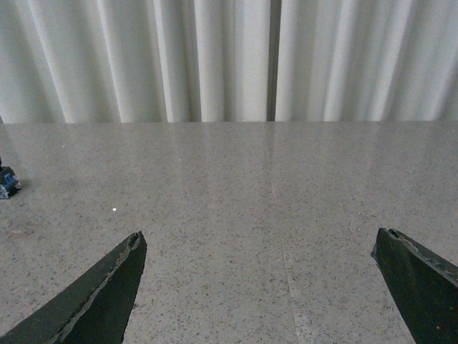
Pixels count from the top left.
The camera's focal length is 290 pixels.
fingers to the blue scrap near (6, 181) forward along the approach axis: 26.9 centimeters
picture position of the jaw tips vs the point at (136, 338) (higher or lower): higher
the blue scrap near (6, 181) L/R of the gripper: left
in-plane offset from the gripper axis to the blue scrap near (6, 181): 33.0 centimeters left and 14.1 centimeters down
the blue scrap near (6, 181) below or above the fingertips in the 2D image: above
